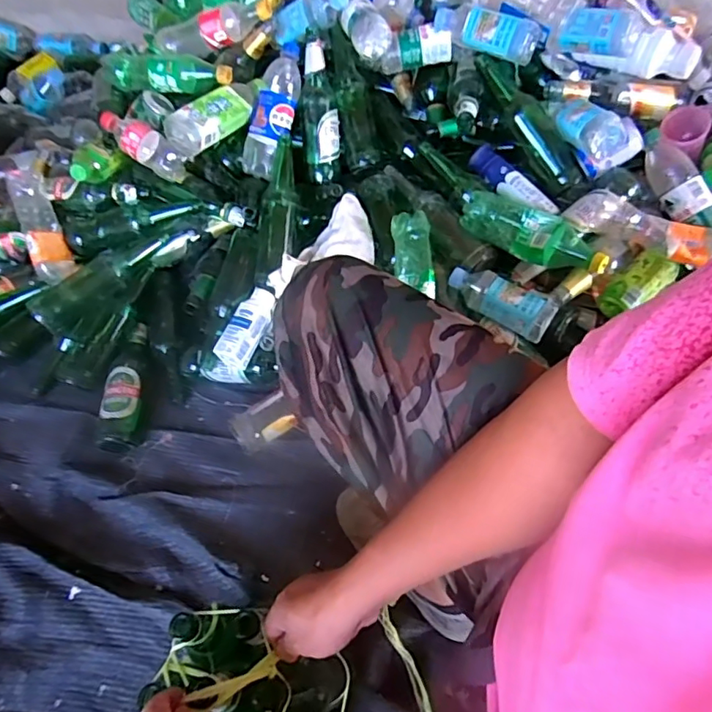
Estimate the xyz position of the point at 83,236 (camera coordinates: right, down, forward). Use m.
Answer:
(-0.500, -0.219, 0.995)

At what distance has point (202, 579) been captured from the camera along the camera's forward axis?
0.812 m

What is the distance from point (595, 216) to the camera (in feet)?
2.713

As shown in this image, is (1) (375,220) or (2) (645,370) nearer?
(2) (645,370)

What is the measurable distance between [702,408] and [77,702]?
866 millimetres

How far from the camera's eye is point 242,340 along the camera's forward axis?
34.59 inches

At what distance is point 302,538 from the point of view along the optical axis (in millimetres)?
842

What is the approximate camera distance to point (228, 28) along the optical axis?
957 mm

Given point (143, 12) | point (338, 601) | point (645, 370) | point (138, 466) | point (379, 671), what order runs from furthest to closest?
point (143, 12) > point (138, 466) > point (379, 671) > point (338, 601) > point (645, 370)

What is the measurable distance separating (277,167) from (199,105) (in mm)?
155

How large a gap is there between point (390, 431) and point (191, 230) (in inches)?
28.07

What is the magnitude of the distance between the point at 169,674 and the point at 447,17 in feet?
3.276

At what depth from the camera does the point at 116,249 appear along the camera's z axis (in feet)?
3.227

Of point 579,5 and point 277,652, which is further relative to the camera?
point 579,5

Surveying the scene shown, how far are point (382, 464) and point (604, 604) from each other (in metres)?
0.231

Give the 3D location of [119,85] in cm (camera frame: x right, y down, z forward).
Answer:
(-43.9, -50.1, 100.4)

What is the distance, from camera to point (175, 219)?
100.1 cm

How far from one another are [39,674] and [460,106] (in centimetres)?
103.8

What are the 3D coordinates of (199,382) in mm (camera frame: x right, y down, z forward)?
(-279, 48, 968)

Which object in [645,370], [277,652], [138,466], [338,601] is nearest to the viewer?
[645,370]

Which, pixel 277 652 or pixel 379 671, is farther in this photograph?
pixel 379 671

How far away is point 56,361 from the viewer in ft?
3.059

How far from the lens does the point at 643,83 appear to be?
0.880 metres
